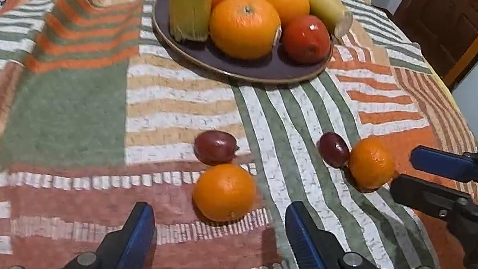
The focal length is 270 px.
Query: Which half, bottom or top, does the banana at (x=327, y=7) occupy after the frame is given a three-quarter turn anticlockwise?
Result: Bottom
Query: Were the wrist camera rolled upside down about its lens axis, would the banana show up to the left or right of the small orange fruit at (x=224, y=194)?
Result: Left
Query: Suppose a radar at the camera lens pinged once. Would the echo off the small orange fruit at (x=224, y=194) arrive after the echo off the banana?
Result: No
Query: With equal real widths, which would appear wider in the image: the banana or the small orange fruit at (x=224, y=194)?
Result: The small orange fruit
